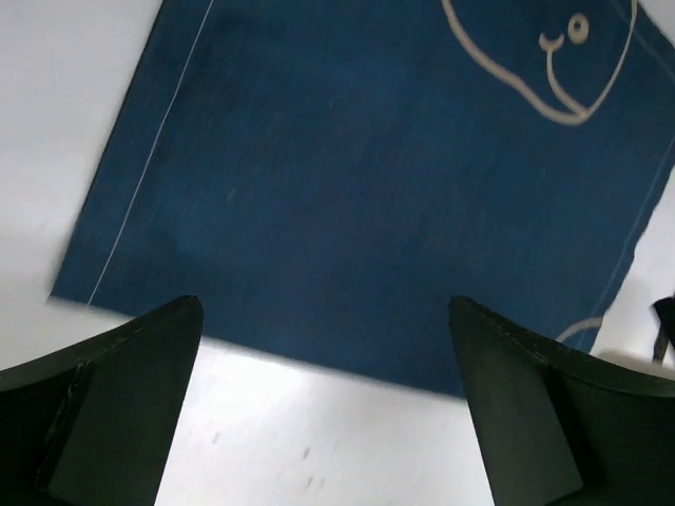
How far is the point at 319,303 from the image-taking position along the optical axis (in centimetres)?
26.9

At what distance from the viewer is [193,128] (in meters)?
0.213

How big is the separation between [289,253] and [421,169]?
106 millimetres

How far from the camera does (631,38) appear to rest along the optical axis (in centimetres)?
33.3

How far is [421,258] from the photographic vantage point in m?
0.295

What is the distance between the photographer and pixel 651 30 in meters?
0.341

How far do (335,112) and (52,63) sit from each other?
0.140m

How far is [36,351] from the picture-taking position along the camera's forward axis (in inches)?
8.21

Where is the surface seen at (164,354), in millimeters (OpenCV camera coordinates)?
(-51, 28, 118)

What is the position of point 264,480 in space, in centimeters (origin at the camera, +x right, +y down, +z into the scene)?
(-5.3, 15.5, 28.7)

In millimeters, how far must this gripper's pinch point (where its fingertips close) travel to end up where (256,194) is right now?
109

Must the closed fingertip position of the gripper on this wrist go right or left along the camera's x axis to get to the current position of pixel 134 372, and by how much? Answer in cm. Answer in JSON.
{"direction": "left", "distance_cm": 4.5}

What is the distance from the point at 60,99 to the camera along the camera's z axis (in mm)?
188

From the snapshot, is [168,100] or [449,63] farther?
[449,63]

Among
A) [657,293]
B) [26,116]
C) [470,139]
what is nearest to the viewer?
[26,116]

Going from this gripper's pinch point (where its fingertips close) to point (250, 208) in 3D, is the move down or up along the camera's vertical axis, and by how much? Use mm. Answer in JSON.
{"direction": "up", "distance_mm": 45}

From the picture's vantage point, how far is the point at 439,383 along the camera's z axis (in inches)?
13.16

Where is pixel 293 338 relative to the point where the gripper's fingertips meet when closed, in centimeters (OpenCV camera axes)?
(-2.4, 3.6, 11.9)

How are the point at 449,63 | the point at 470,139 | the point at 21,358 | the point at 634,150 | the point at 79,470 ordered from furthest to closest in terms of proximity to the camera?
the point at 634,150
the point at 470,139
the point at 449,63
the point at 21,358
the point at 79,470

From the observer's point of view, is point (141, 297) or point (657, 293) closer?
point (141, 297)

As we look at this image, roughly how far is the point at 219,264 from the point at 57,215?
8.2 centimetres

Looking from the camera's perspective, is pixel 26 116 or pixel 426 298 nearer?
pixel 26 116

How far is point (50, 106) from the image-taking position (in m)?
0.187

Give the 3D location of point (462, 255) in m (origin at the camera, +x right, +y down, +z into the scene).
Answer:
(0.092, -0.003, 0.311)

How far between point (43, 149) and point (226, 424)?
0.609 ft

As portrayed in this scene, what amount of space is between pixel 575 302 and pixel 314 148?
0.959 feet

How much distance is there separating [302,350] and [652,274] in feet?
1.271
